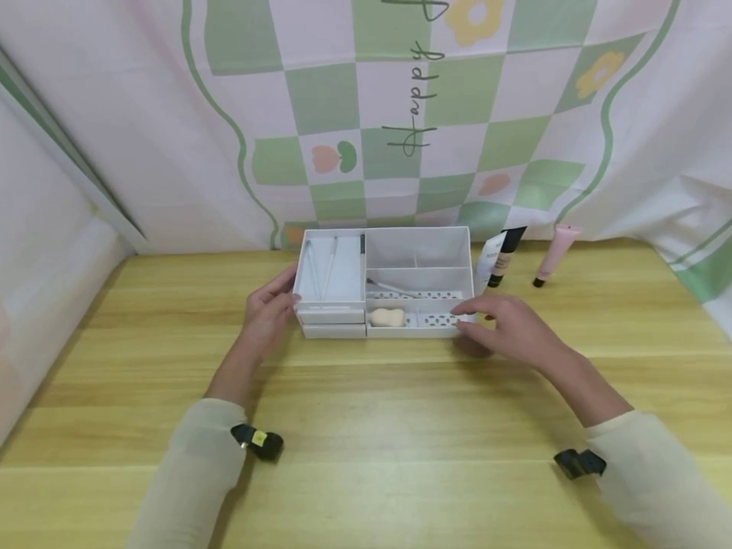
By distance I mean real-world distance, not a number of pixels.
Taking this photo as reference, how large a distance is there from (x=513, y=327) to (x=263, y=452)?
1.109ft

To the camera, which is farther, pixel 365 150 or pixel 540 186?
pixel 540 186

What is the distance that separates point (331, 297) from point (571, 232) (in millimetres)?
349

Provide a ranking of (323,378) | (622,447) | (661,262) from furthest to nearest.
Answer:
(661,262)
(323,378)
(622,447)

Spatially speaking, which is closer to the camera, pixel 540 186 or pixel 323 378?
pixel 323 378

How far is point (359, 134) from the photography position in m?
0.501

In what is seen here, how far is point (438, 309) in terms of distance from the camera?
58.4cm

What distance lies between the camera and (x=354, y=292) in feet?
1.681

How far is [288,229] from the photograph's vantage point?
65.4 centimetres

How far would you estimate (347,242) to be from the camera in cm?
58.2

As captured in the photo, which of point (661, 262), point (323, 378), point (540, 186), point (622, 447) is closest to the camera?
point (622, 447)

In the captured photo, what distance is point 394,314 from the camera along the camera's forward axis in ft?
1.793

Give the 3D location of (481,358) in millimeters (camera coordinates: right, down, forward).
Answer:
(165, 134, 522)

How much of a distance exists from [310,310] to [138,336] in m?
0.297

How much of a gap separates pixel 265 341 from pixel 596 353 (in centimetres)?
46.1

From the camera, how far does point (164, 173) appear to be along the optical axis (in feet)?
1.786

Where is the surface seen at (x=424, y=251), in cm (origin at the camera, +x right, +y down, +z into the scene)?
(9.8, -4.2, 61.0)

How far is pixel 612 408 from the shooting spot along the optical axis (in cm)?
35.6

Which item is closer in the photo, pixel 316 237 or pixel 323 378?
pixel 323 378

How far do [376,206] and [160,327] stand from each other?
41.2 cm

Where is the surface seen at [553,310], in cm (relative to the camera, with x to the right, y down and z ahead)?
(30.0, 6.3, 58.8)

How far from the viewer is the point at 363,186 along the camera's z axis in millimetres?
566

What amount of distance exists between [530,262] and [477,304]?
0.269 meters
